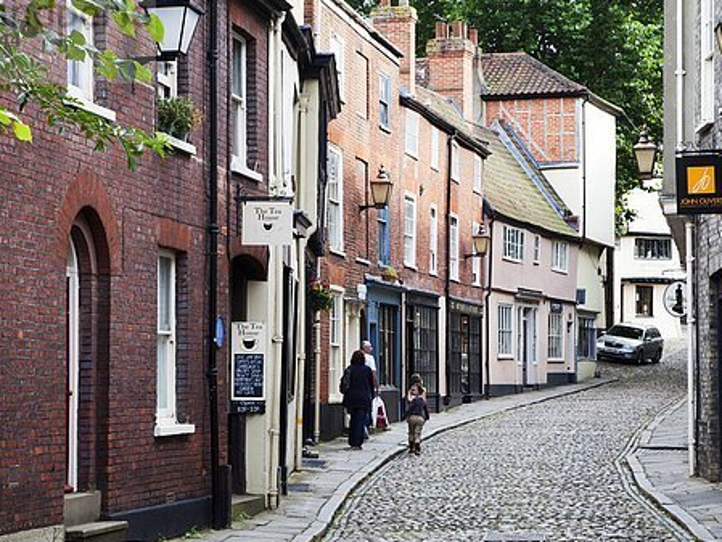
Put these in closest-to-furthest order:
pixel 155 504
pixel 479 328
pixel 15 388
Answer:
pixel 15 388 → pixel 155 504 → pixel 479 328

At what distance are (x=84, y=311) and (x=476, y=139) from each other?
3163cm

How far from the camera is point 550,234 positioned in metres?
50.1

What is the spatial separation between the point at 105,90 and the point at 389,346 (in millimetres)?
21186

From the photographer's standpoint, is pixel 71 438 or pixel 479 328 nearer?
pixel 71 438

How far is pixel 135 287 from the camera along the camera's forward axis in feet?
47.6

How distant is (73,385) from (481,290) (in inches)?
1216

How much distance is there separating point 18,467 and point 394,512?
7.39 metres

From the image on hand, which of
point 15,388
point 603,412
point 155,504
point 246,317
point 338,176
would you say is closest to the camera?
point 15,388

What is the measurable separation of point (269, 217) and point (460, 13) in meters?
36.8

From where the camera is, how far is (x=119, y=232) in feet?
46.2

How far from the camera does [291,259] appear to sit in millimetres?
20981

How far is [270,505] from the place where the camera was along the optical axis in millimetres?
18424

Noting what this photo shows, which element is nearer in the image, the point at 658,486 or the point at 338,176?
the point at 658,486

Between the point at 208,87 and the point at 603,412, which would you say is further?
the point at 603,412

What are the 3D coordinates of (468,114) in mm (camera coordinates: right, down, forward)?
(3333, -4825, 48831)

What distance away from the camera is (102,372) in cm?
1390

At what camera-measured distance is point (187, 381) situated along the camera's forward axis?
52.3 feet

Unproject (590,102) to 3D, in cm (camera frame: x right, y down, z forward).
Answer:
(758, -557, 5197)

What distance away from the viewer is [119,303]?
556 inches

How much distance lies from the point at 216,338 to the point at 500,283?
29.9m

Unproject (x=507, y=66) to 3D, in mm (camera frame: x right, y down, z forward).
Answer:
(4845, -6761, 52256)

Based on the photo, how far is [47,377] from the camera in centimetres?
1262
